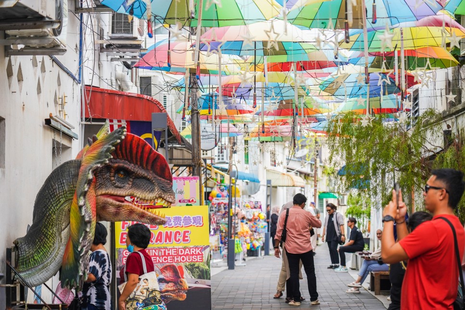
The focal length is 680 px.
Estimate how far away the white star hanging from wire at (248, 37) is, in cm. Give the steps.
Endpoints: (244, 26), (255, 45)
Real size ~ 26.4 cm
Size in the image = sqrt((255 - 244)**2 + (45 - 26)**2) = 22 px
Depth = focal length * real size / size in the image = 680 * 26.4 / 22 = 816.0 cm
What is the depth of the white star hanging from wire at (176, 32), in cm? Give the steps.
Endpoints: (177, 23), (177, 39)
Real size ~ 17.0 cm
Size in the image = 39 - 23 = 16 px
Depth = focal length * real size / size in the image = 680 * 17.0 / 16 = 722.5 cm
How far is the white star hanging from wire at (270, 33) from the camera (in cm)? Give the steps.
Endpoints: (272, 22), (274, 48)
Real size ~ 33.4 cm
Size in the image = sqrt((274 - 272)**2 + (48 - 22)**2) = 26 px
Depth = focal length * real size / size in the image = 680 * 33.4 / 26 = 873.5 cm
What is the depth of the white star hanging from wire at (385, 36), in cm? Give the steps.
Endpoints: (386, 25), (391, 50)
Real size ~ 28.0 cm
Size in the image = sqrt((391 - 386)**2 + (50 - 25)**2) = 25 px
Depth = focal length * real size / size in the image = 680 * 28.0 / 25 = 761.6 cm
